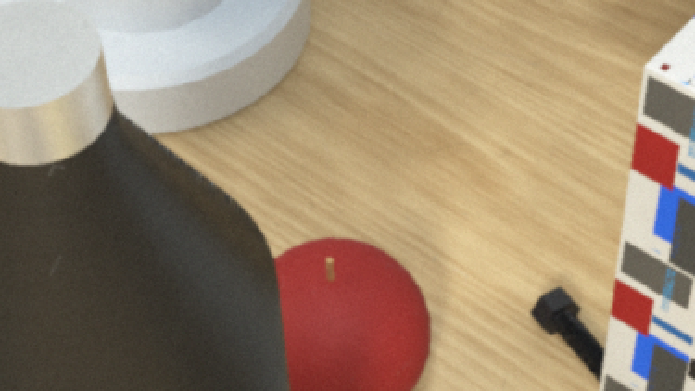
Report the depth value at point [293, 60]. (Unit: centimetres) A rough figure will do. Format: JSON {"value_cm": 76}
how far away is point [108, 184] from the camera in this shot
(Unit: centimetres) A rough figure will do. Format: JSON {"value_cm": 34}
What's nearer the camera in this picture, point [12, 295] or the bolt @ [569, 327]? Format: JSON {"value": "point [12, 295]"}
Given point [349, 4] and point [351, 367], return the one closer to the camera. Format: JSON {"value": "point [351, 367]"}
